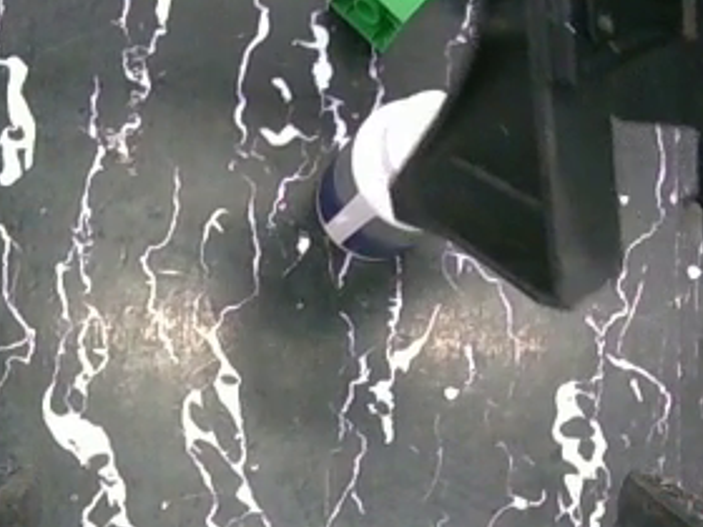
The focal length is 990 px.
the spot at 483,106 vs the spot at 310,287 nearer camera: The spot at 483,106
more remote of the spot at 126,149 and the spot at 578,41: The spot at 126,149
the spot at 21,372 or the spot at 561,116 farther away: The spot at 21,372
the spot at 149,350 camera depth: 40.0 cm
